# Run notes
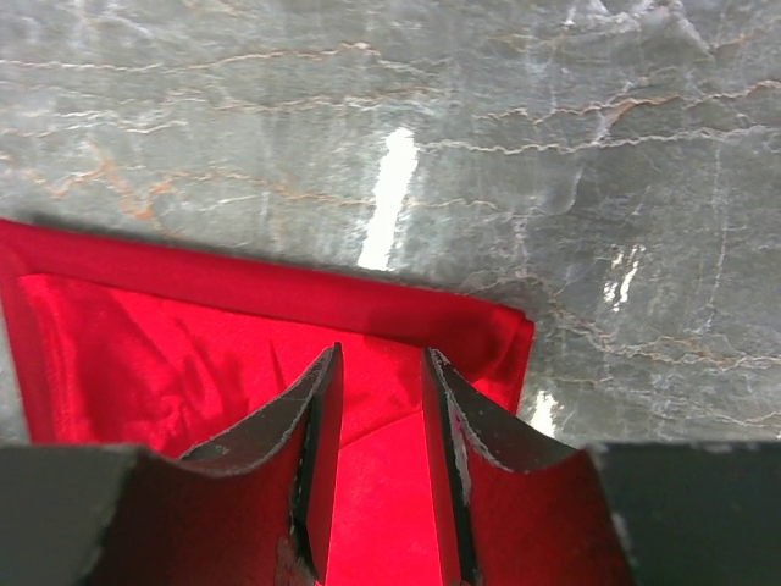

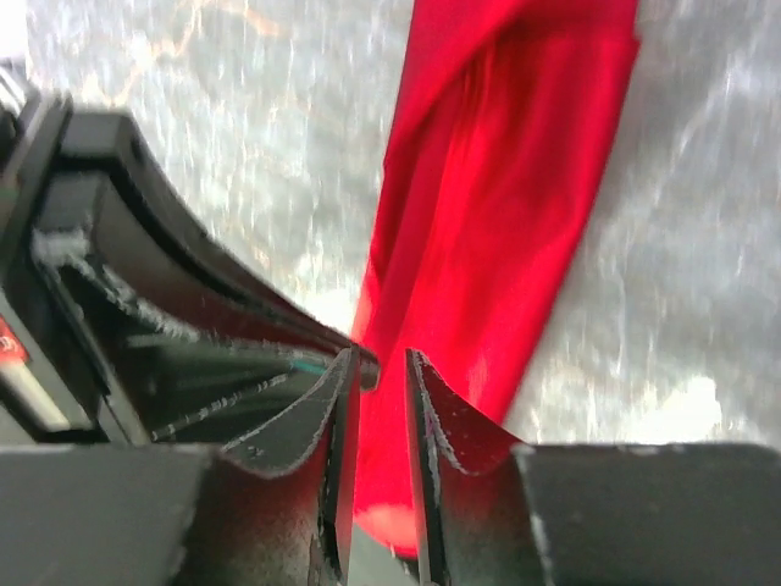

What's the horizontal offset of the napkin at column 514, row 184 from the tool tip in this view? right by 1.9 inches
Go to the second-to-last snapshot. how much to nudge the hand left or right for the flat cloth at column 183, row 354 left by 3.5 inches
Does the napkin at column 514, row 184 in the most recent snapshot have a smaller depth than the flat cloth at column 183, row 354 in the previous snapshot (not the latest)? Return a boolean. true
